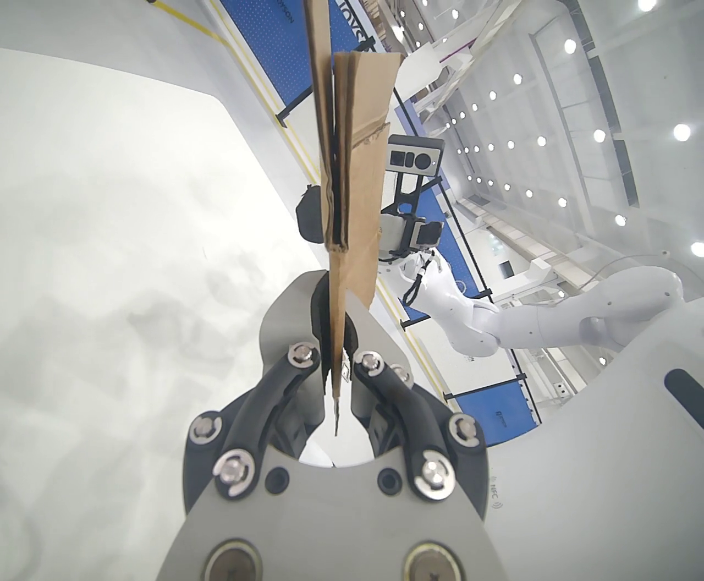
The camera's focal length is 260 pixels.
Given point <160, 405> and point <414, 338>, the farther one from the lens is point <414, 338>.
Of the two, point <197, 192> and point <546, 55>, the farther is point <546, 55>.
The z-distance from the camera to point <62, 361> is 19.8 centimeters.
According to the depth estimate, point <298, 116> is 273.1 centimeters from the camera.
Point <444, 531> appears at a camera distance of 5.0 centimeters.
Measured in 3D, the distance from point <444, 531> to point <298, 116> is 333.6 centimeters.
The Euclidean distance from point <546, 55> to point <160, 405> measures 661.2 centimeters.
